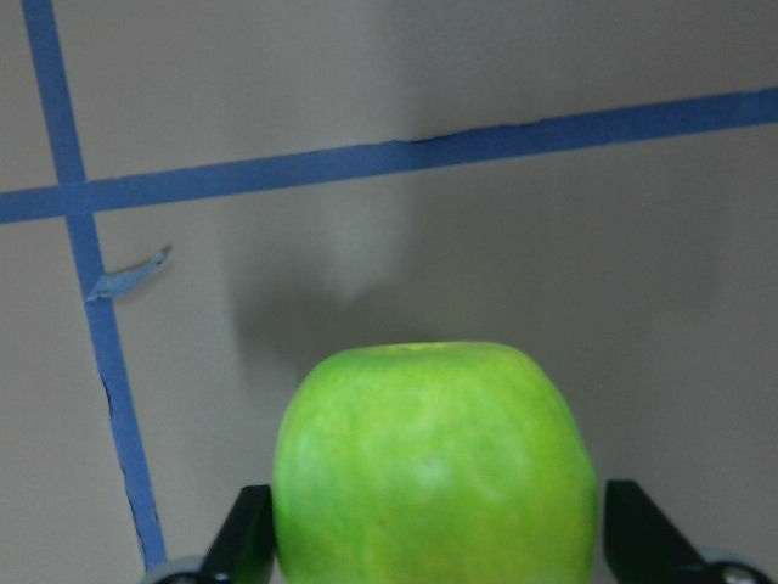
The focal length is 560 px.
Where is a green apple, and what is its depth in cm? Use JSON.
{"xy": [433, 462], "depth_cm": 13.2}
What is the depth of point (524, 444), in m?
0.137
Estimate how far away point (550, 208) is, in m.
0.166
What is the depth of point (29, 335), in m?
0.186
